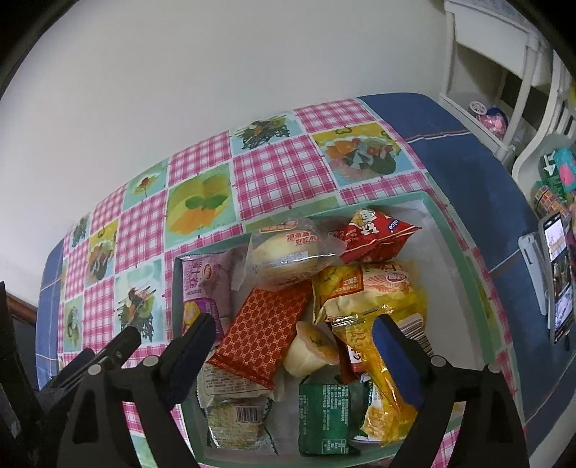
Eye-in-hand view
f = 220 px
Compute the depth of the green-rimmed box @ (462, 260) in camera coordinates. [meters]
It's roughly 0.167 m from the lens.
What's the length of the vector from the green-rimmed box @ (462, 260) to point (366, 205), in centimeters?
About 11.2 cm apart.
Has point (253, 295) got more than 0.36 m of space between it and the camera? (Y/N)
N.
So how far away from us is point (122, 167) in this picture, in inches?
Around 12.9 in.
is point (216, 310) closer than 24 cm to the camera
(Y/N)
Y.
